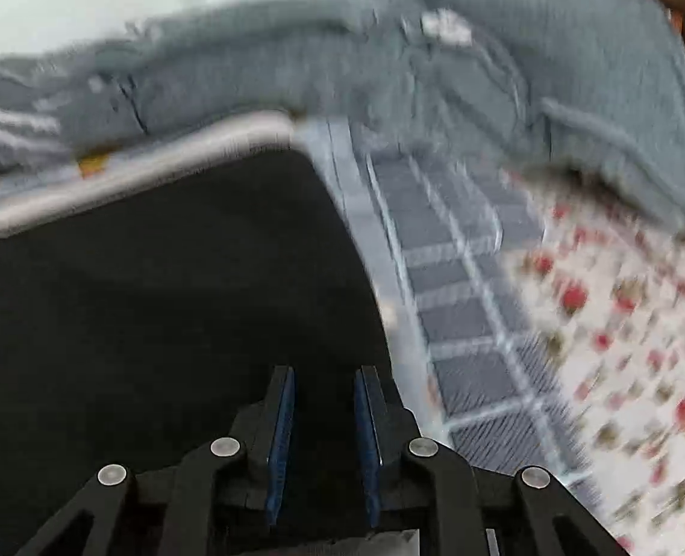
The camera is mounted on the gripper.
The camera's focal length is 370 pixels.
(1) Next: point (224,207) or point (342,190), which is closer to the camera?
Solution: point (224,207)
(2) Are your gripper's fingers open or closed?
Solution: Slightly open
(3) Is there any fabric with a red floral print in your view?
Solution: Yes, there is pale fabric with red flowers on the right.
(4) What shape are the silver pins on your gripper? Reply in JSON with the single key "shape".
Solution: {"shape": "round"}
(5) Of point (503,226) and point (150,137), which is a longer way from the camera?
Solution: point (150,137)
(6) Which is more close to camera, point (437,37) or point (235,404)?
Solution: point (235,404)
(7) Between point (327,461) and the spot at (438,72), which is nearer the lens?
Solution: point (327,461)
